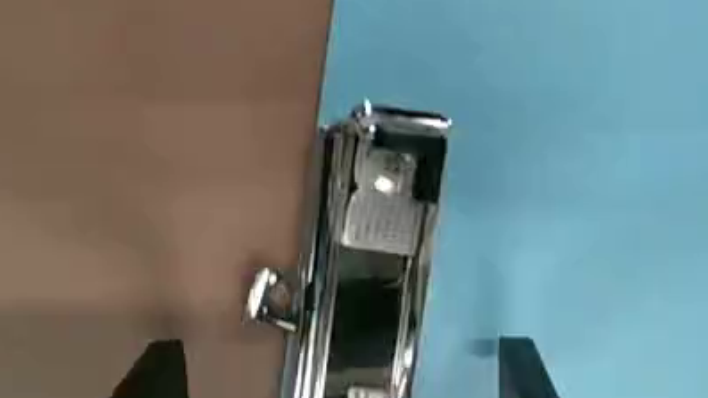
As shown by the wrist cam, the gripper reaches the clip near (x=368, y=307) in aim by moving up.
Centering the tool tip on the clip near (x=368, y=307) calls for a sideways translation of 0.2 in right.
